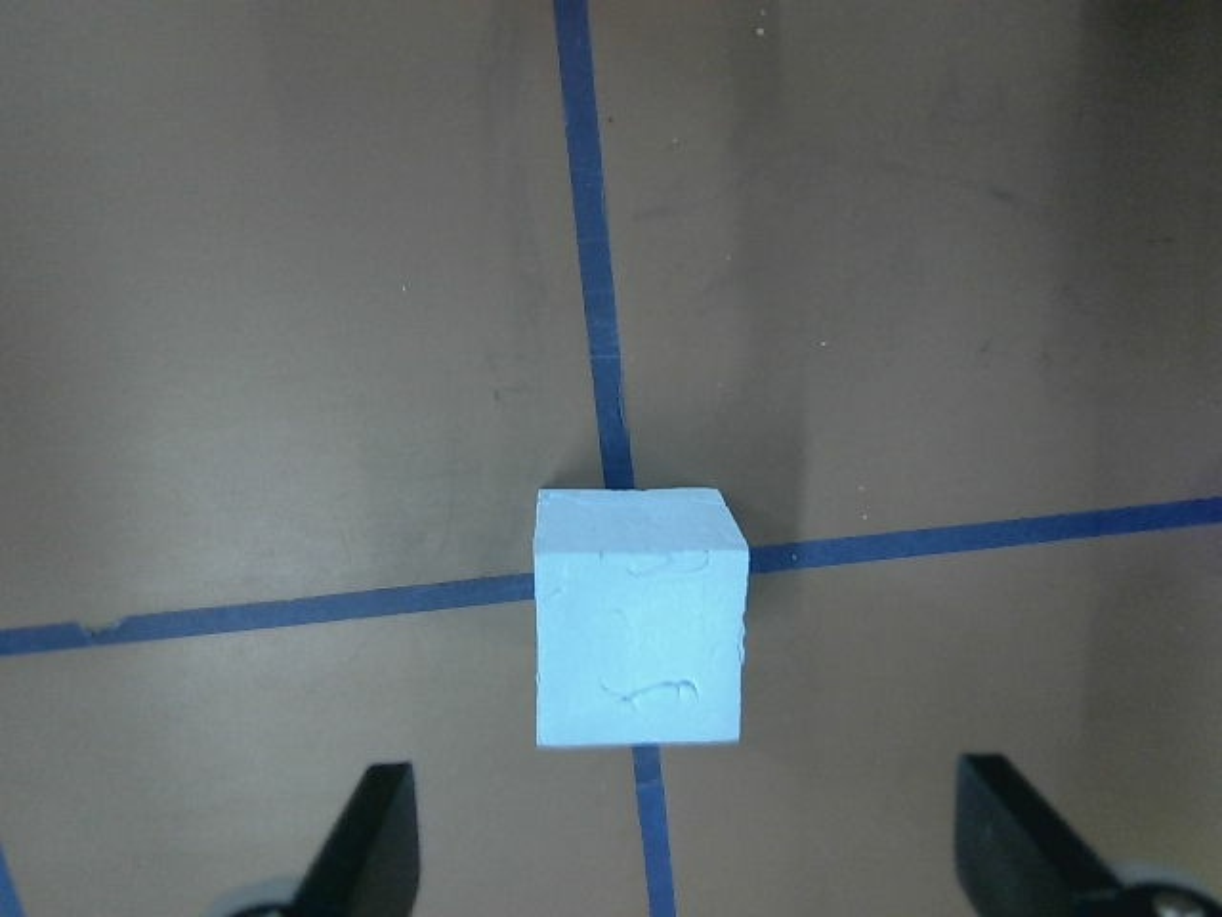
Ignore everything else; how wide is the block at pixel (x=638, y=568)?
about 5.6 cm
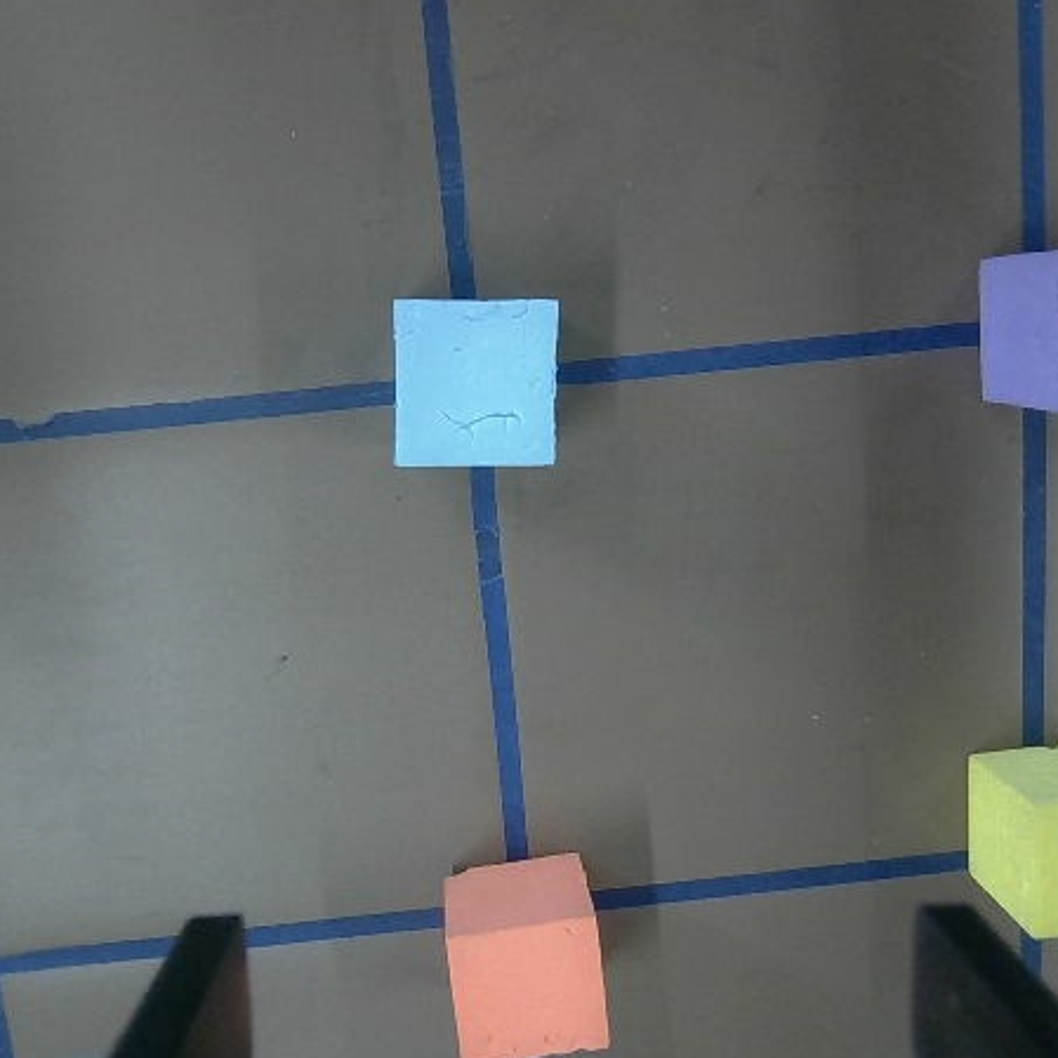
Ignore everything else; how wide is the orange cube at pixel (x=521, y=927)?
about 5.8 cm
